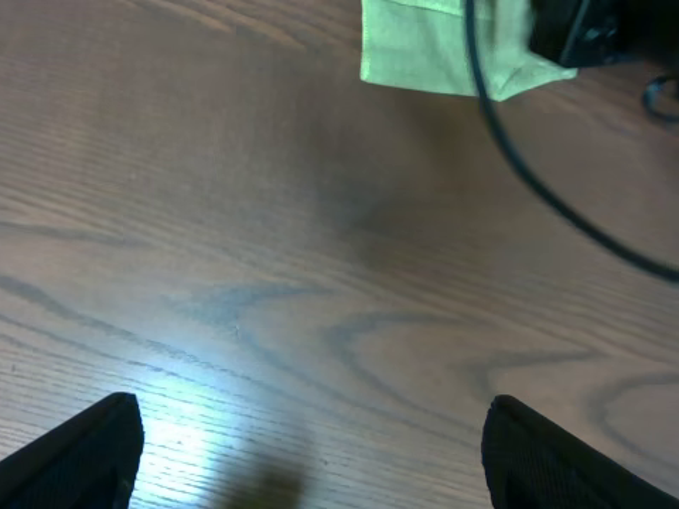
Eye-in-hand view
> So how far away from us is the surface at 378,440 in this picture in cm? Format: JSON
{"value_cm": 34.3}
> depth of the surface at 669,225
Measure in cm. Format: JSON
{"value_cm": 38.8}
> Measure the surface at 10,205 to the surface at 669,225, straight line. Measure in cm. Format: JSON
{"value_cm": 51.7}
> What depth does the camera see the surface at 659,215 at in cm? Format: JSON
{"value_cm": 38.8}
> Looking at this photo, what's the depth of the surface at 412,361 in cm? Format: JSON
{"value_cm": 35.2}
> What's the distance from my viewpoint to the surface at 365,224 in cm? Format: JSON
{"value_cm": 35.7}
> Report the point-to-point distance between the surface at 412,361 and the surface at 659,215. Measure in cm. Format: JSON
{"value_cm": 23.6}
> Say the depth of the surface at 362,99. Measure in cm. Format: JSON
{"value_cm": 36.6}
